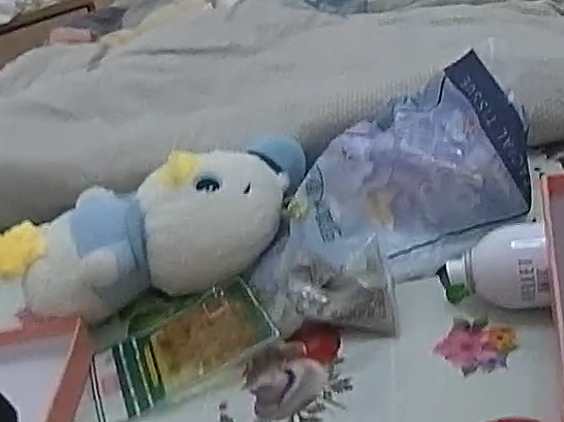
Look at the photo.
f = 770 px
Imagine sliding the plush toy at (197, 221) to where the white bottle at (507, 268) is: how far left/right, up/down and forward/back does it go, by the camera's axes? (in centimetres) 21.9 centimeters to the right, 3.9 centimeters down, 8.0 centimeters back.
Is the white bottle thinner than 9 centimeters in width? Yes.
